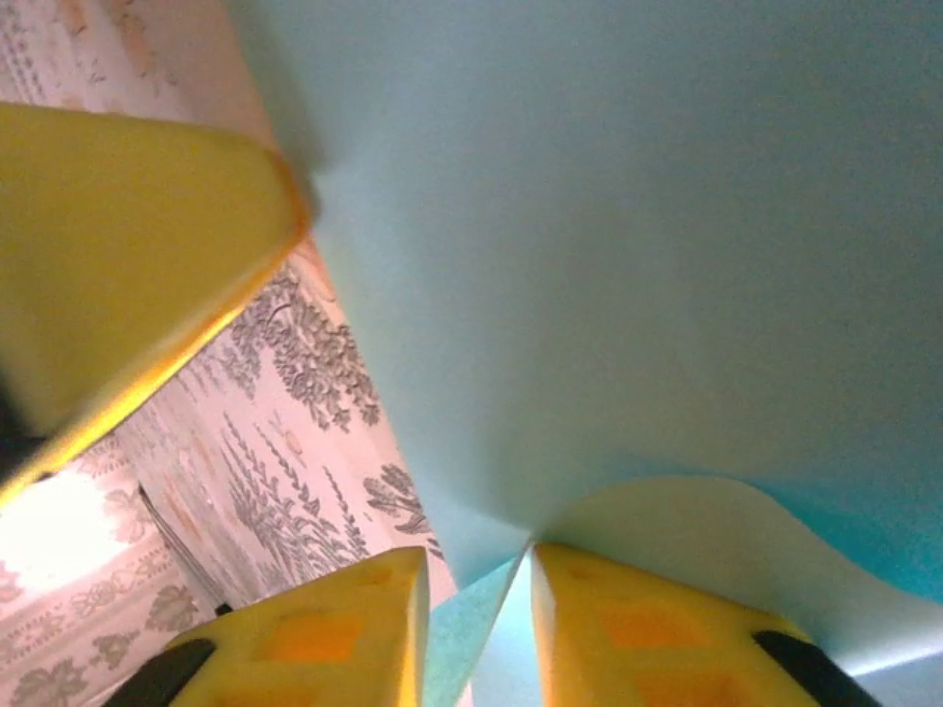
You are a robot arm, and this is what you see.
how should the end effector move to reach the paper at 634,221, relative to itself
0.6 in to the right, then 2.3 in up, then 0.5 in back
